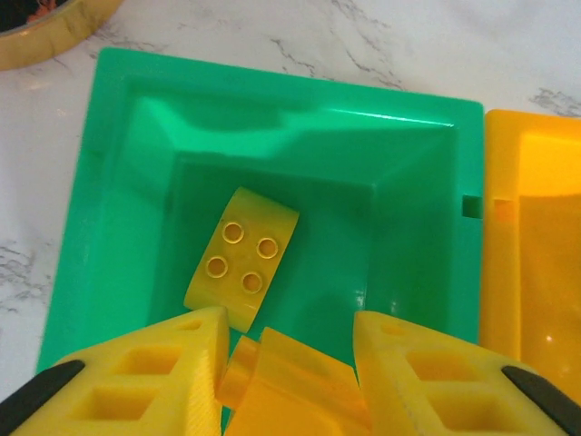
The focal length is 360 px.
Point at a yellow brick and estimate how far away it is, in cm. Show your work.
Location: (290, 381)
Edges: (221, 381), (356, 381)
Size in the image = 356 - 221 = 135 px
True size ≈ 3.3 cm
Depth = focal length · true size / size in the image = 360 · 3.3 / 135 = 8.8 cm
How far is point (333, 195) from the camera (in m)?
0.182
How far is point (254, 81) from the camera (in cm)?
10.7
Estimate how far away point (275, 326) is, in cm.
17.1
